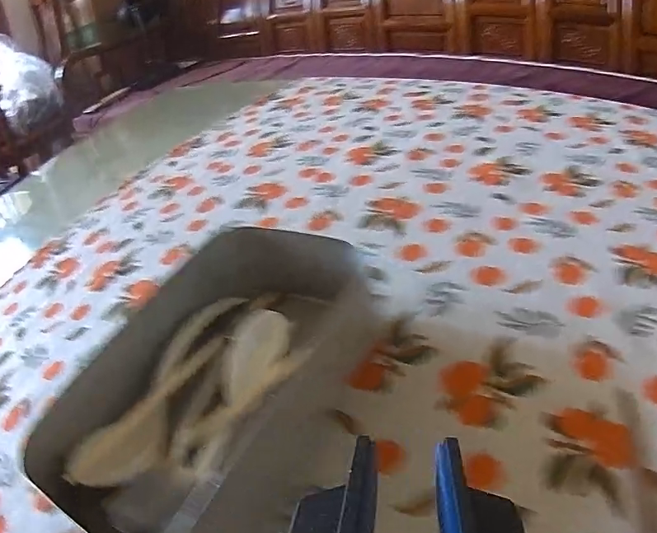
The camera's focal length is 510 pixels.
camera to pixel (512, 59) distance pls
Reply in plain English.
From the look of it, pixel (512, 59) is 1.180 m from the camera.
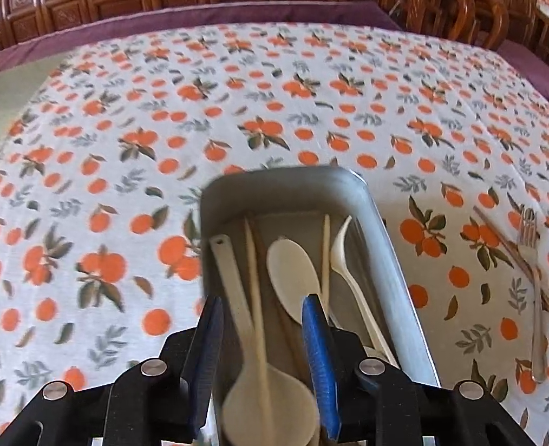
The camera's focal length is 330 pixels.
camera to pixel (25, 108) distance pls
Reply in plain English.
From the look of it, pixel (25, 108) is 0.404 m from the camera.
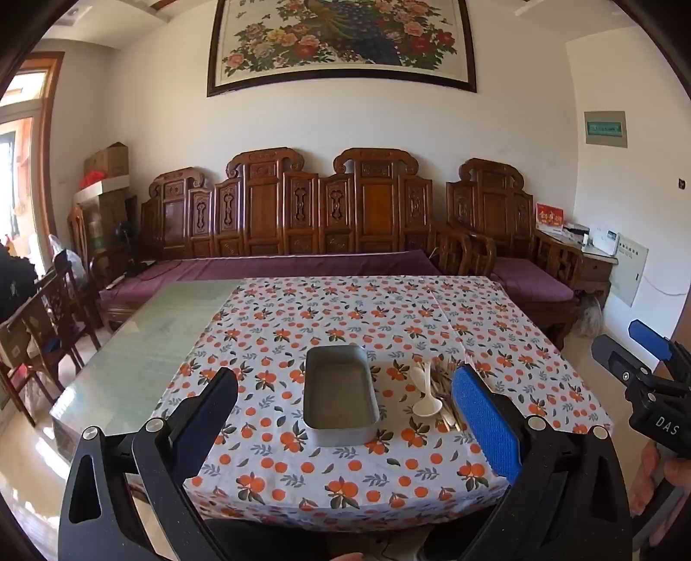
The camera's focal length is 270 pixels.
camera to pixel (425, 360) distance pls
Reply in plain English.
From the look of it, pixel (425, 360) is 0.580 m from the camera.
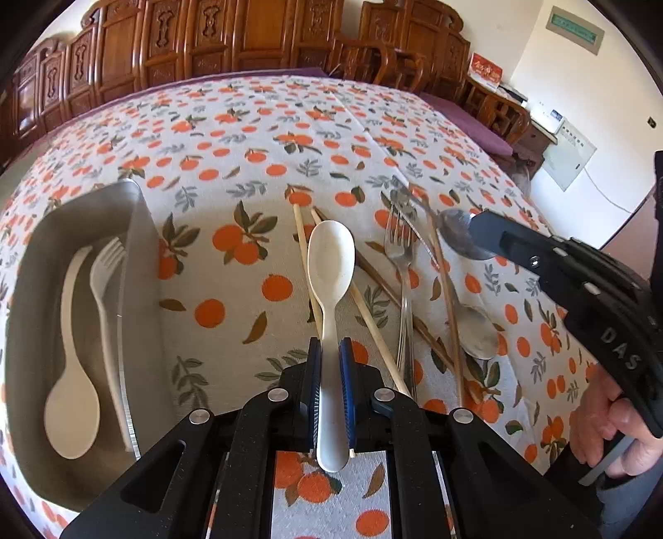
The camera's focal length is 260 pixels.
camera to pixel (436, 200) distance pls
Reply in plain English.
From the look of it, pixel (436, 200) is 0.266 m from the camera.
